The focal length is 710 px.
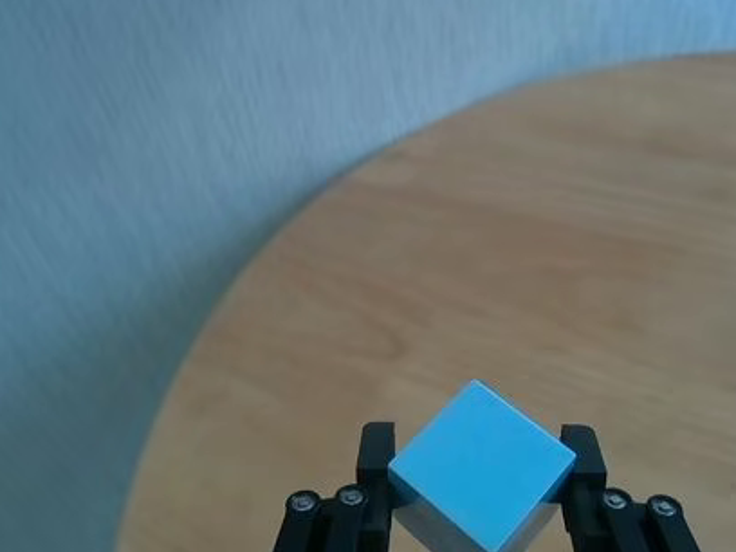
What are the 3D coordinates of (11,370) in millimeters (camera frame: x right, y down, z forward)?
(-198, 53, 414)

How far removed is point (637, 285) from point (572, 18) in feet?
0.784

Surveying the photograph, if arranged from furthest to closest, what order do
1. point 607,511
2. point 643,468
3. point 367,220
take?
point 367,220 > point 643,468 > point 607,511

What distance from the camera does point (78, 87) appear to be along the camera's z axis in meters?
0.352

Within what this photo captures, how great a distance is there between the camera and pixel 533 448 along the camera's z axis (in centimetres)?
15.7

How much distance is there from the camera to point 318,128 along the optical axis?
0.429 m

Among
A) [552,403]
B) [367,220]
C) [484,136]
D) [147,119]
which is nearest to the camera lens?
[552,403]

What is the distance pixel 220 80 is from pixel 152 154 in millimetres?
54

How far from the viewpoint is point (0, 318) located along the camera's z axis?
1.295 feet

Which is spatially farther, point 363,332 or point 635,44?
point 635,44

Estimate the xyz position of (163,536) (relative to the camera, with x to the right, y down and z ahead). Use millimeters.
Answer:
(-79, 101, 284)

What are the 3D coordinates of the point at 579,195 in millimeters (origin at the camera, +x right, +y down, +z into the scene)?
(118, -45, 385)

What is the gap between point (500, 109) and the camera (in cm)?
46.4

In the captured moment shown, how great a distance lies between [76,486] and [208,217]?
0.203 meters

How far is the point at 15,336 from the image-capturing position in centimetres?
40.4

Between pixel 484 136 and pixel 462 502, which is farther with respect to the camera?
pixel 484 136

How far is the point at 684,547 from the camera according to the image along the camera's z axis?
131mm

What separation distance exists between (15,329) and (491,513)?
1.098 ft

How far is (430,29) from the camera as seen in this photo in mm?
429

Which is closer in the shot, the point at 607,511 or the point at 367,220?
the point at 607,511

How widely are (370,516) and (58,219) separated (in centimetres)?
29.5

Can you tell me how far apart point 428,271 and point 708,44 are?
1.227 feet

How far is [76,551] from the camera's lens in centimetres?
50.8
